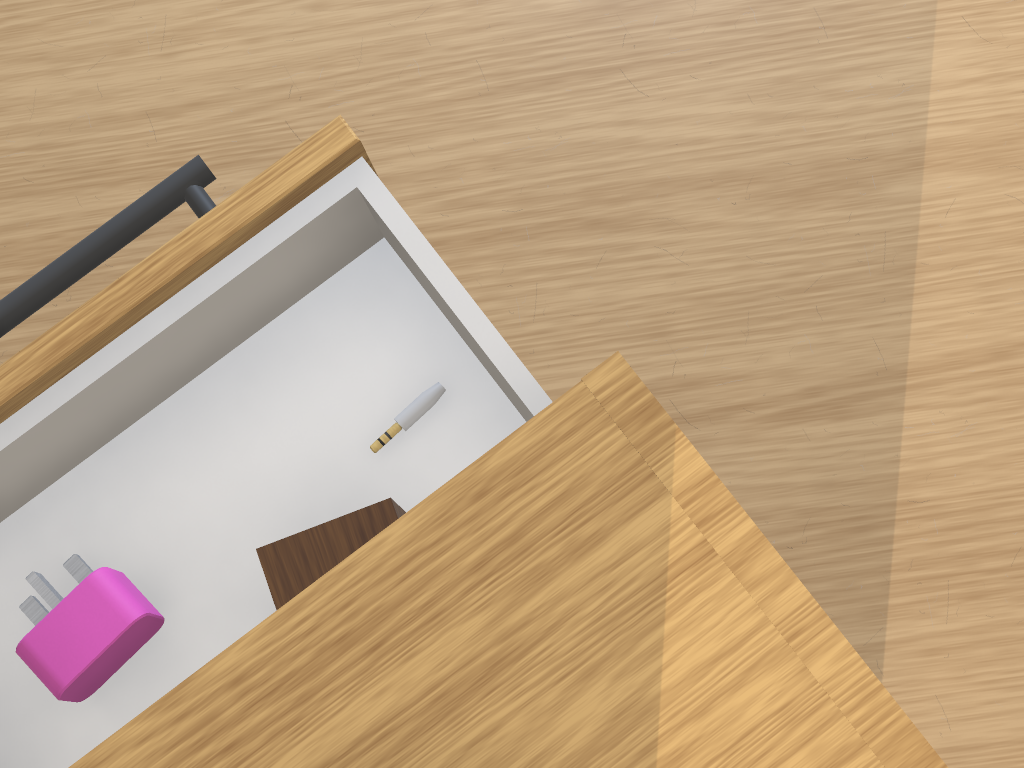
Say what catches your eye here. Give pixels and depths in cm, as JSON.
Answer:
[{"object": "plug", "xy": [85, 629], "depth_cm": 64.8}]

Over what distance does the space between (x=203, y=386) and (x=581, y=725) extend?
217 millimetres

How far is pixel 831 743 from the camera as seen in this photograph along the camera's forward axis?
22.06 inches

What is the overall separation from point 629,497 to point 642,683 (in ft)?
0.191

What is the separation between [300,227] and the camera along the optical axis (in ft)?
2.107

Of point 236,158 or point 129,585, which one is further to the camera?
point 236,158

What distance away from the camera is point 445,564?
0.582m

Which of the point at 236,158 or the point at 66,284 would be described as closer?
the point at 66,284

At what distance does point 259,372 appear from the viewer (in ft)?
2.288

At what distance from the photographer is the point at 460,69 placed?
3.426 feet

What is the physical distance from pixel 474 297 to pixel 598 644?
0.464 metres

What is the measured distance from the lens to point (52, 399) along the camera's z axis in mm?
637

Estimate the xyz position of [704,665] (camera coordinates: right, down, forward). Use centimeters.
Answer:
(6.0, 8.7, 56.8)

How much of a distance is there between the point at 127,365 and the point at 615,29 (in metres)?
0.482

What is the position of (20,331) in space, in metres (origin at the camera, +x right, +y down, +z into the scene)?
(-0.277, -0.030, 1.035)

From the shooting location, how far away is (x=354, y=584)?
22.95 inches

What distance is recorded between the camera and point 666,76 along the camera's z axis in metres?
1.033

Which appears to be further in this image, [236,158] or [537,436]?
[236,158]
